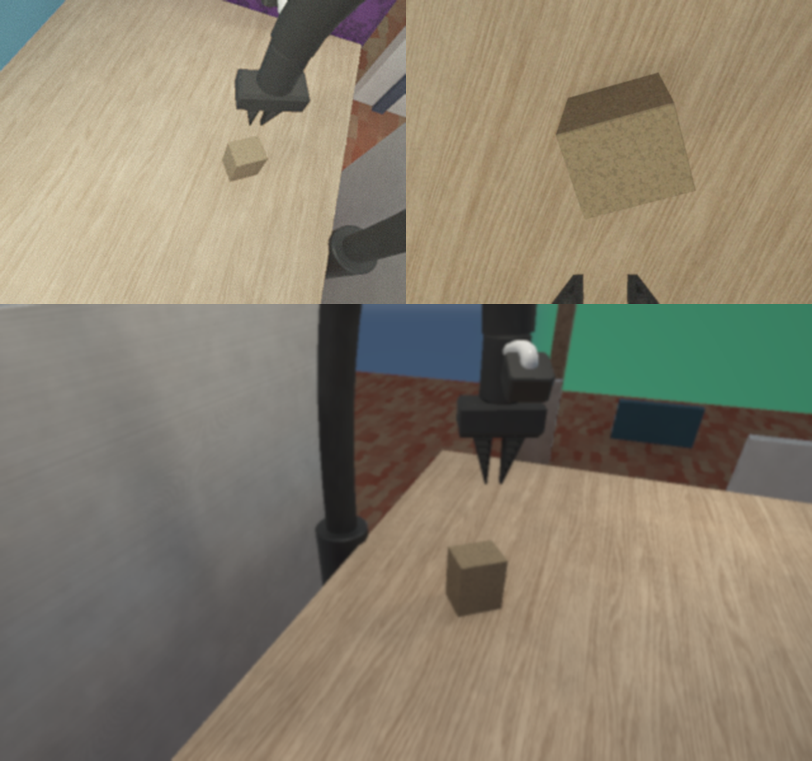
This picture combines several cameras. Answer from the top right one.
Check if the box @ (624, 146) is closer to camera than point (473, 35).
Yes.

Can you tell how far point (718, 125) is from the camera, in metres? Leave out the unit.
0.333

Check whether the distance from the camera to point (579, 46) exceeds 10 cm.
Yes.

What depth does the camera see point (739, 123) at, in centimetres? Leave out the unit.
33.3

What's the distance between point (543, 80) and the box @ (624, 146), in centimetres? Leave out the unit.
9.9

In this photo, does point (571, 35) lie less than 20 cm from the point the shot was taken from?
No.

